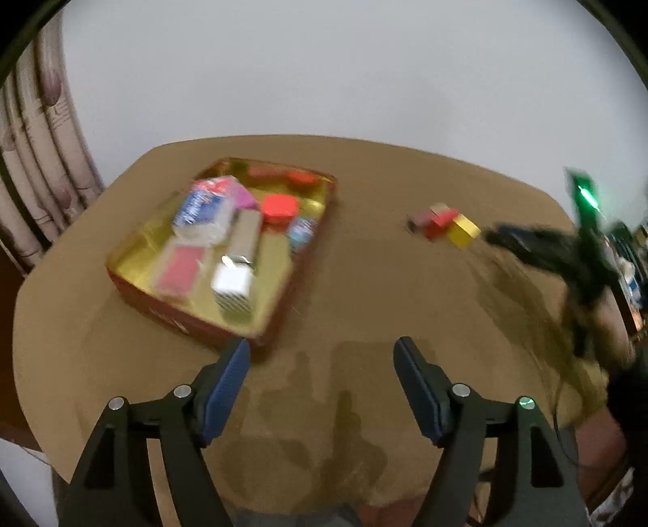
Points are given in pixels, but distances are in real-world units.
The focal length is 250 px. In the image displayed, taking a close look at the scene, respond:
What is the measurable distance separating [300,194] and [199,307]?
18.4 cm

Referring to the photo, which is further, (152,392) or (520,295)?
(520,295)

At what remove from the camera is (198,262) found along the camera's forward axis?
0.677 ft

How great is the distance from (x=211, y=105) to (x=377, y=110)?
35.4 cm

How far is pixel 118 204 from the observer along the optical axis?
0.292m

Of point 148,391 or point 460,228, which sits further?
point 460,228

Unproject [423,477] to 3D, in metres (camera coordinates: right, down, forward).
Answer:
(0.073, 0.145, 0.123)

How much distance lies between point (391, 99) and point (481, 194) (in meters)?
0.258

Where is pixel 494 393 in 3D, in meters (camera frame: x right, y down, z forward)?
(0.155, 0.107, 0.165)

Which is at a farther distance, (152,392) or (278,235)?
(278,235)

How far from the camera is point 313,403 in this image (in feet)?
0.519

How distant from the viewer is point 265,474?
12.2 cm

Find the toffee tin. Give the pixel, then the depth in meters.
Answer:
(170, 320), 0.164 meters

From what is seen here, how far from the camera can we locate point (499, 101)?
1.058 ft

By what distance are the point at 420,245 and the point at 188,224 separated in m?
0.247

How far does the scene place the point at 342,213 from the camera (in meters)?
0.294

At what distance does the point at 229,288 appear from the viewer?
17.2 centimetres

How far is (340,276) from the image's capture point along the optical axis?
235 mm
